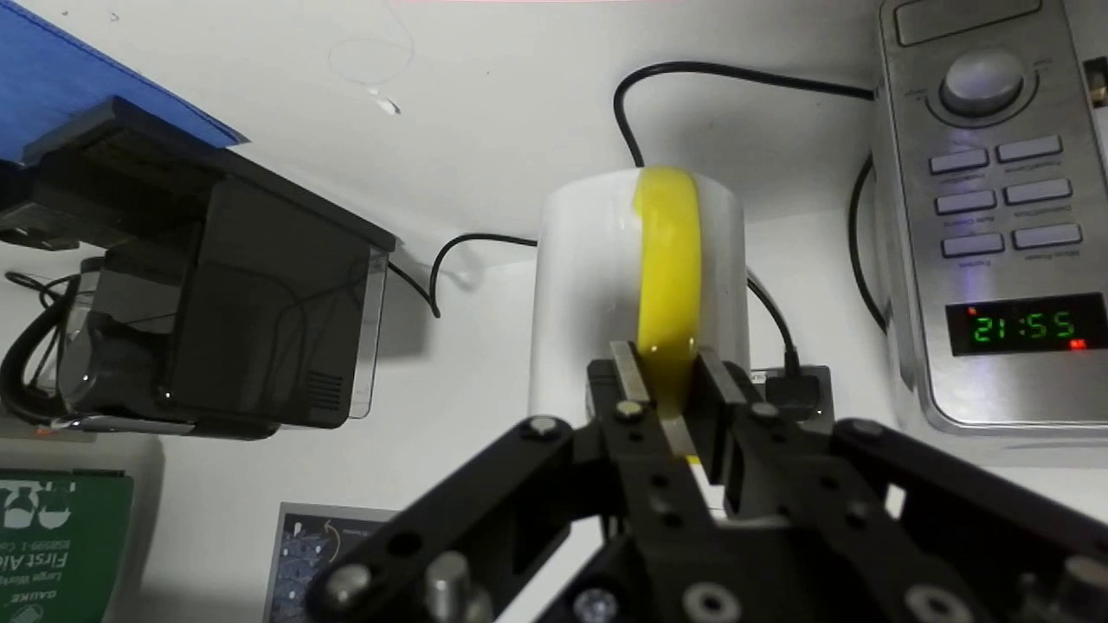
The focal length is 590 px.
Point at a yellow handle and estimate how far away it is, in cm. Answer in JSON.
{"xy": [668, 270], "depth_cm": 15.9}
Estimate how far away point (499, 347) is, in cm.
78.8
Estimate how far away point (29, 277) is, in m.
0.95
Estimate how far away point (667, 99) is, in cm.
45.2
